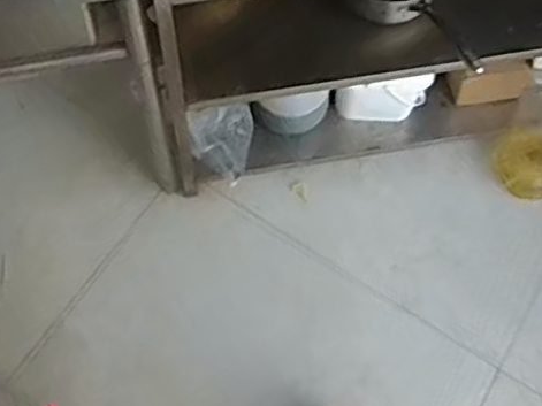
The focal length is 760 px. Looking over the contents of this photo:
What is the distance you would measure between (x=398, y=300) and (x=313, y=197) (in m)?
0.288

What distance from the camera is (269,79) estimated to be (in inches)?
62.39

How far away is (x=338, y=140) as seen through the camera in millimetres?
1693

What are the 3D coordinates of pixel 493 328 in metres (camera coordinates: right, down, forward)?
(0.472, 0.260, 1.695)

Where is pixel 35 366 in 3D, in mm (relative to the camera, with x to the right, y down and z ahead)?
(-460, 311, 1492)

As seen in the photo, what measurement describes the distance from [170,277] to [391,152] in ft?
1.841

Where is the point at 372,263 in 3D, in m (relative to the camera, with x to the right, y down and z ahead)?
(0.219, 0.126, 1.702)

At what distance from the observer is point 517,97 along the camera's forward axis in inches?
67.08

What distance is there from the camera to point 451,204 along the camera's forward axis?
172.7cm

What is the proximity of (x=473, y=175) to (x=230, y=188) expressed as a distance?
1.795ft

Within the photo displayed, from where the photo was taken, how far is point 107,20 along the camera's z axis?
1.195 m

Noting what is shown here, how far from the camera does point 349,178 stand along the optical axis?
1.707 meters

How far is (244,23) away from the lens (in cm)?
152.2

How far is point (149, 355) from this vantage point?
1598mm

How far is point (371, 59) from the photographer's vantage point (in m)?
1.487
